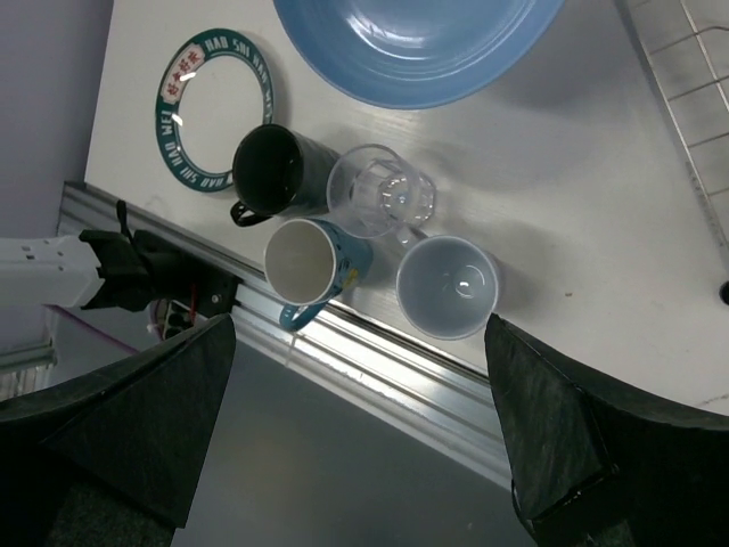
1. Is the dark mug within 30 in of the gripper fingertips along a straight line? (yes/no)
Yes.
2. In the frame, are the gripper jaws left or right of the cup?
right
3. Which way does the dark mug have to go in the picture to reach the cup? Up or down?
down
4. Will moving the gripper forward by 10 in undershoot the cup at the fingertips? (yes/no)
No.
